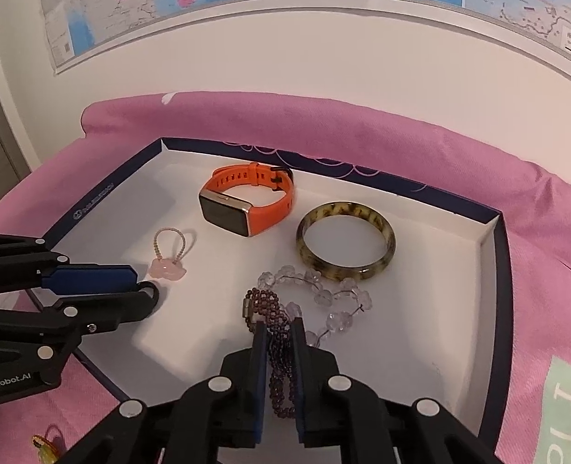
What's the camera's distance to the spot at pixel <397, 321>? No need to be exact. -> 5 in
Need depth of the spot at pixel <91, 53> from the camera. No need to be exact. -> 14 in
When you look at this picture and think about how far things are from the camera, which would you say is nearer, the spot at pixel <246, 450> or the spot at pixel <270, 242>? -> the spot at pixel <246, 450>
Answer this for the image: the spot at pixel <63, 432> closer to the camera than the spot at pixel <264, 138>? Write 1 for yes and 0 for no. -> 1
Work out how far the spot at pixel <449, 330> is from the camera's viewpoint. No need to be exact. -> 5 in
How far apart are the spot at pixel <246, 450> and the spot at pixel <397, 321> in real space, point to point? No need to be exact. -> 4 in
